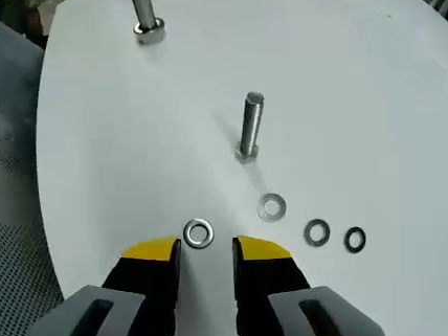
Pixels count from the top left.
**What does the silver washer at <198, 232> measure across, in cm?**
2.0

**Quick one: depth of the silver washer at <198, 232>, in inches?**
5.4

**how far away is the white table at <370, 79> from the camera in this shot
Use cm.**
19.2

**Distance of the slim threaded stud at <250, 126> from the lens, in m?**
0.126

